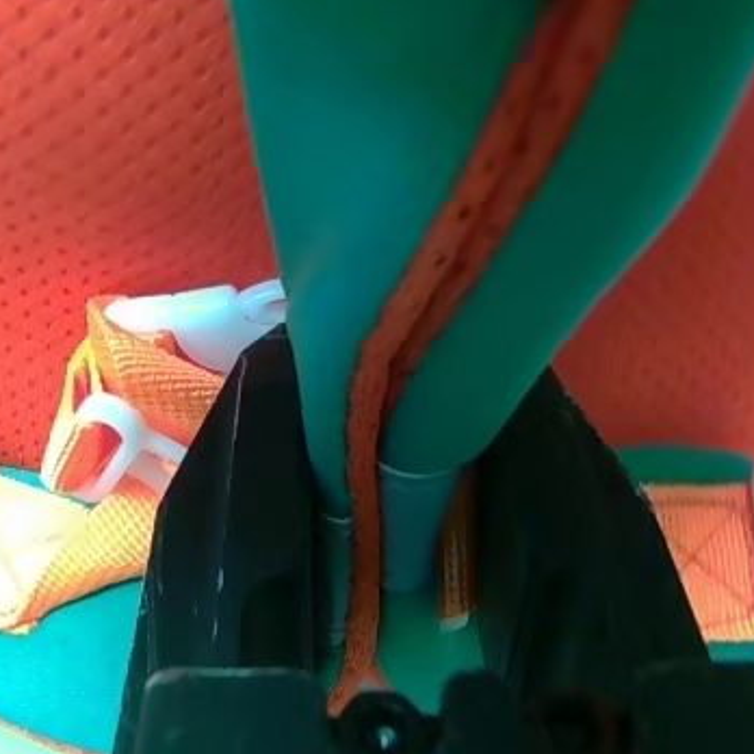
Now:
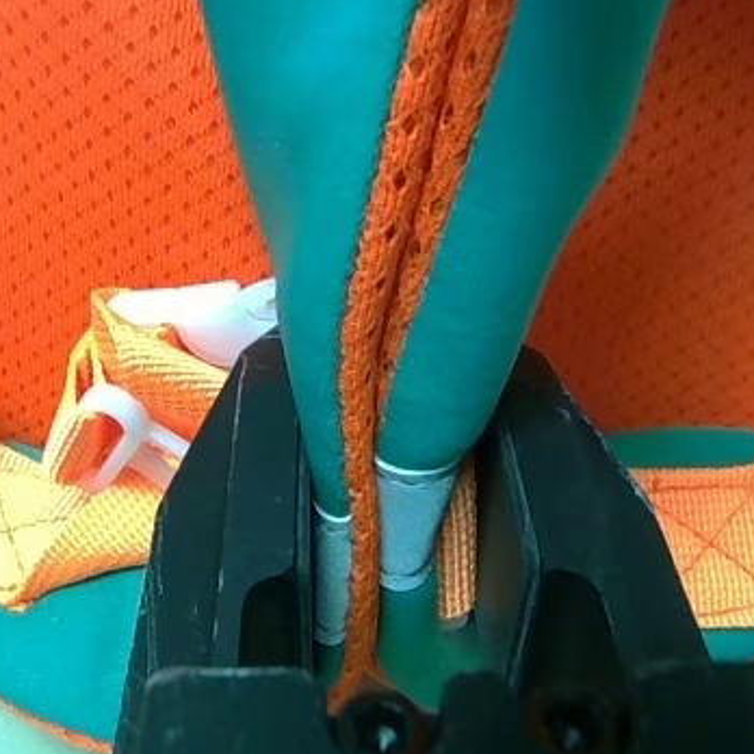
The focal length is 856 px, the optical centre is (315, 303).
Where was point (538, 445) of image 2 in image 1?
on the gripper
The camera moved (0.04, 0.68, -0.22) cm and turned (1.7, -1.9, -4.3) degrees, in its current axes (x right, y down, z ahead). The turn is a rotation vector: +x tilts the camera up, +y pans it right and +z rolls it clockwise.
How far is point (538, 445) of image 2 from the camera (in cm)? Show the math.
In image 1: it moves with the camera, so can't triangulate
Depth by eye ≈ 8.9 cm
